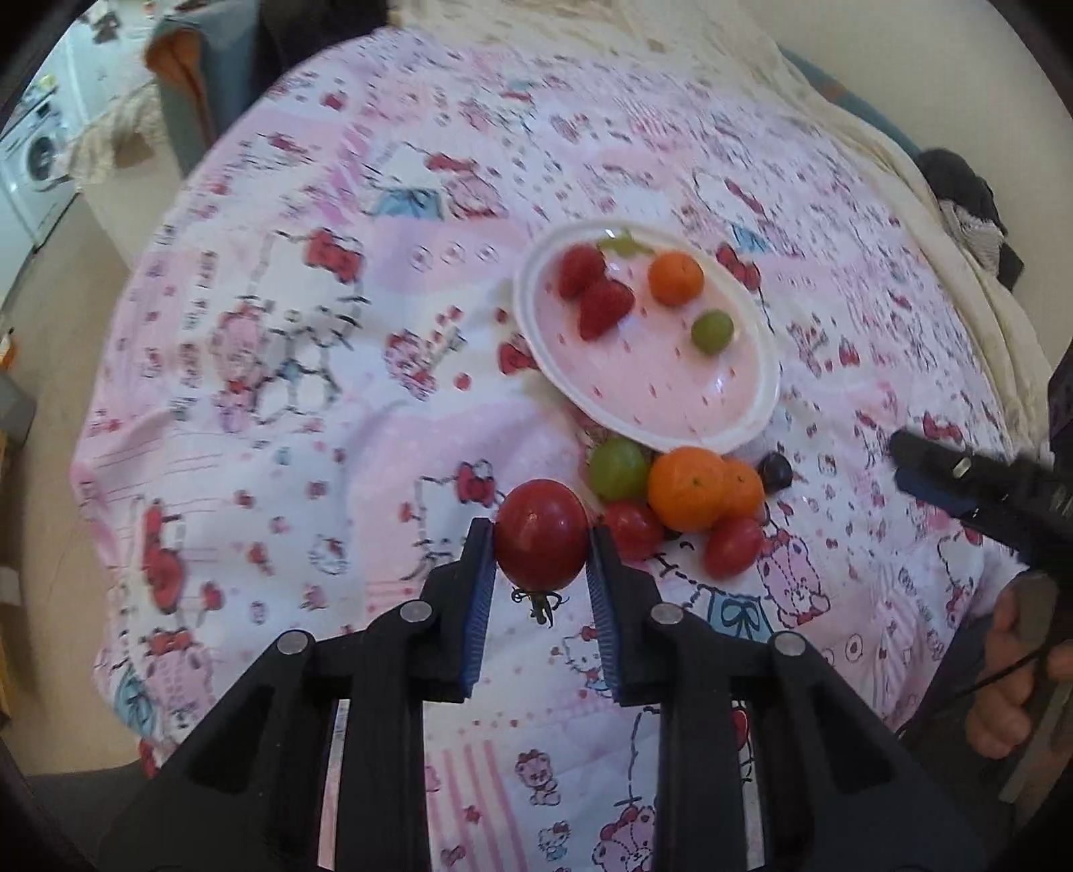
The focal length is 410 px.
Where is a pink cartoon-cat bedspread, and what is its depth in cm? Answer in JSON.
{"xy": [300, 377], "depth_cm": 20.6}
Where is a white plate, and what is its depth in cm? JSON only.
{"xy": [759, 396], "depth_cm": 25.9}
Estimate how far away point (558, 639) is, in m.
0.175
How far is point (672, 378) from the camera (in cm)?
27.3
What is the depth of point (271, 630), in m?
0.141
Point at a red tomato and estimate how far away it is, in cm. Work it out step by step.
Pixel: (540, 533)
Edges: (537, 591), (546, 479)
Size in pixels = sqrt((546 - 537)^2 + (591 - 479)^2) = 112 px
Actual size ≈ 3.3 cm
Depth = focal length * actual size / size in pixels = 410 * 3.3 / 112 = 12.1 cm
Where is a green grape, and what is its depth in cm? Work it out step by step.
Pixel: (619, 467)
Edges: (612, 502), (624, 437)
Size in pixels = sqrt((624 - 612)^2 + (502 - 437)^2) = 66 px
Actual size ≈ 3.4 cm
Depth = focal length * actual size / size in pixels = 410 * 3.4 / 66 = 21.1 cm
